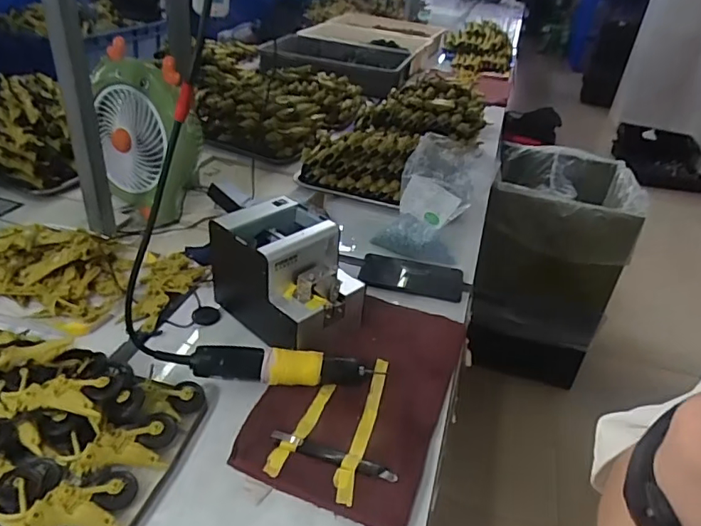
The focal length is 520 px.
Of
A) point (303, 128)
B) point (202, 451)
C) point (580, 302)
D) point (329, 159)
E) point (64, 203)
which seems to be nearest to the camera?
point (202, 451)

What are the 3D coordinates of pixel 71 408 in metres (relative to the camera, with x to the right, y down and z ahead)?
(-0.277, 0.144, 0.520)

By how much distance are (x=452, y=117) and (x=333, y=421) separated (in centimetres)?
91.2

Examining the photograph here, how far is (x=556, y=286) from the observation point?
60.69 inches

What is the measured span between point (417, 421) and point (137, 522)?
31.3 cm

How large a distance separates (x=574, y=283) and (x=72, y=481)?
1.383 m

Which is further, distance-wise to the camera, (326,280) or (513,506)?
(513,506)

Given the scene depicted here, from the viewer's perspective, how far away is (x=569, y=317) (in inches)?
62.87

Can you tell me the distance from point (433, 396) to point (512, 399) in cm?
112.5

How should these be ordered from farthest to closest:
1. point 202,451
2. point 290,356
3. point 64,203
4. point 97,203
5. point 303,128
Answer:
point 303,128 > point 64,203 > point 97,203 > point 290,356 > point 202,451

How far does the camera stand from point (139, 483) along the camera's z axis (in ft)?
1.687

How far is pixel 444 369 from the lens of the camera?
0.690 metres

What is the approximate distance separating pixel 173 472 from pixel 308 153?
2.428 feet

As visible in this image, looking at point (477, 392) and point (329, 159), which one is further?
point (477, 392)

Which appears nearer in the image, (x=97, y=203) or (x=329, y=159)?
(x=97, y=203)

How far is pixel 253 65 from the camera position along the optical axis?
179.5 centimetres

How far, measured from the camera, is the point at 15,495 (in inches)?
18.64

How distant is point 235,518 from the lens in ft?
1.675

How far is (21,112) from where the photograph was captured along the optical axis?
3.245 feet

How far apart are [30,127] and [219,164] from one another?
369mm

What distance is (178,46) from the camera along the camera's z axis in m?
1.058

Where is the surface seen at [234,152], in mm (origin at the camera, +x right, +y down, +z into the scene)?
(-266, -253, 1200)

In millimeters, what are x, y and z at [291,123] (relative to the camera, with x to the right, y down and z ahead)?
(-134, -318, 1194)
